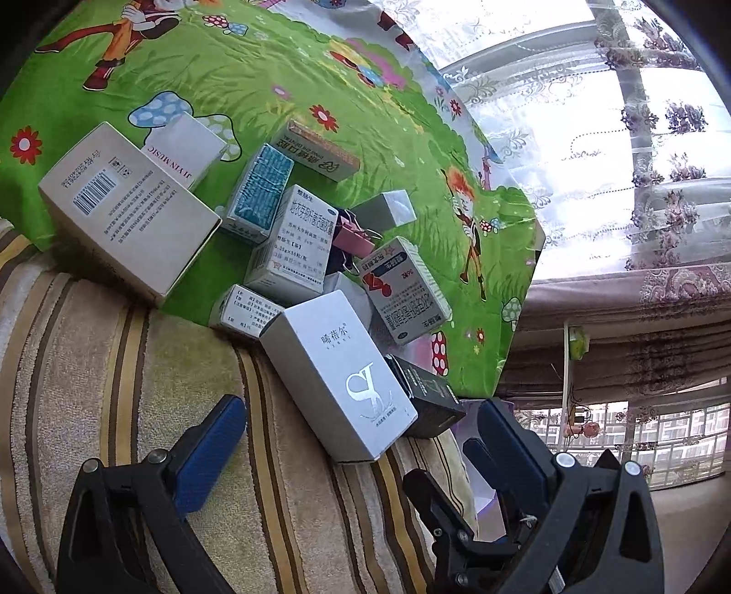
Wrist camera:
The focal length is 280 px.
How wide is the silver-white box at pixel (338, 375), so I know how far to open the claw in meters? about 0.052 meters
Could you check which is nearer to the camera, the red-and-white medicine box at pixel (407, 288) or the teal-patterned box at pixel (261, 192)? the teal-patterned box
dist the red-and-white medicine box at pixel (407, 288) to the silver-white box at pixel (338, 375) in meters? about 0.086 meters
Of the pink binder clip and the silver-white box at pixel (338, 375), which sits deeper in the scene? the pink binder clip
